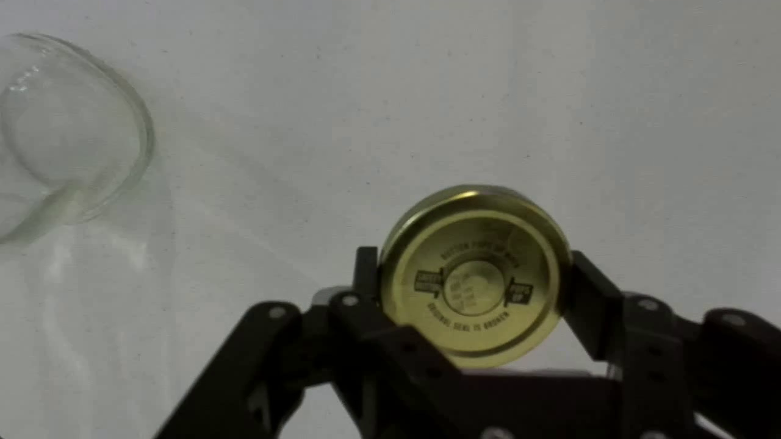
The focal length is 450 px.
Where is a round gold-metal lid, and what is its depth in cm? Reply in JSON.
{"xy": [476, 260], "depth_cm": 14.2}
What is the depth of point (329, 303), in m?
0.120
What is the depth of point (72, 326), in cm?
28.0
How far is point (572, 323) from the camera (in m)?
0.156
